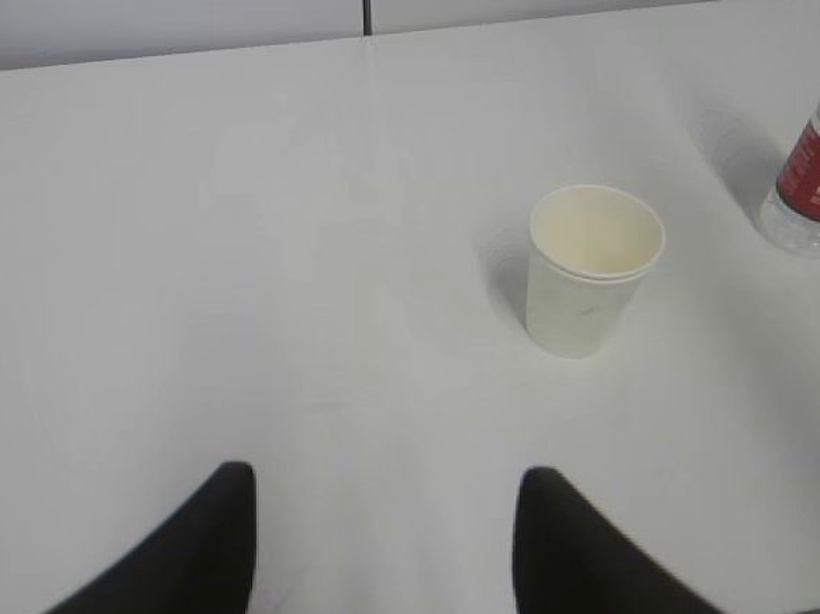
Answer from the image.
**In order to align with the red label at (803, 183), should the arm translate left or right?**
right

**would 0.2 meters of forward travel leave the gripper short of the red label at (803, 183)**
Yep

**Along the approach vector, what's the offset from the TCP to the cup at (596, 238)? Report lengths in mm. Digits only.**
286

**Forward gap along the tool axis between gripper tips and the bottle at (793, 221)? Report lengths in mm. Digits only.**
352

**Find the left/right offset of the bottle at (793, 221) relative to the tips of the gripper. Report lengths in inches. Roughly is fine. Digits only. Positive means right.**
11

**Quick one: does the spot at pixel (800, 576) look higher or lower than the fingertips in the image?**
Lower

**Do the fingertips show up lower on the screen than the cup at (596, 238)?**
Yep

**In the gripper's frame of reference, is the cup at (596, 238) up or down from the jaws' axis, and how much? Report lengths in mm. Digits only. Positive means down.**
29

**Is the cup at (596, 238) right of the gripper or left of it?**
right

